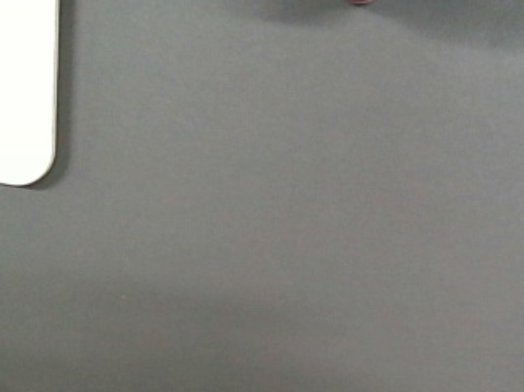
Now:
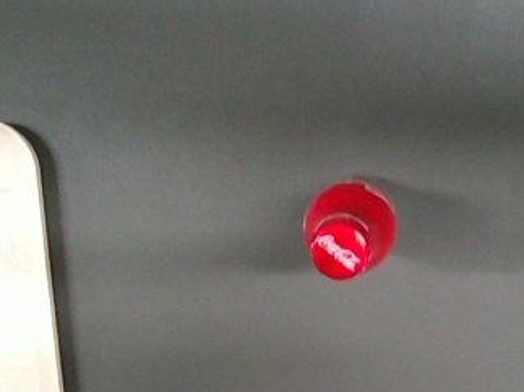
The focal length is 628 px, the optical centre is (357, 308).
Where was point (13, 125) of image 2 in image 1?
out of view
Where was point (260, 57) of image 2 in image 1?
out of view
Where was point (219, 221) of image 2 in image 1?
out of view
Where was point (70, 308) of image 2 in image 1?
[74, 38]
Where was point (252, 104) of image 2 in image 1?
out of view
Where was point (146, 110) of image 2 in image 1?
out of view
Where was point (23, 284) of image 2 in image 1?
[32, 6]
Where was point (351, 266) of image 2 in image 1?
out of view
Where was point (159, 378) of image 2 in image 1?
[150, 119]
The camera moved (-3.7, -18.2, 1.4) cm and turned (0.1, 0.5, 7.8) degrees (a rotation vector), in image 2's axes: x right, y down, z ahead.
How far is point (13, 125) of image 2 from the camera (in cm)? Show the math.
In image 1: out of view, so can't triangulate
Depth by eye ~ 44.7 cm
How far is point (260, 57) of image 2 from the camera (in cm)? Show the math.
In image 1: out of view, so can't triangulate
Depth by eye ~ 43.1 cm
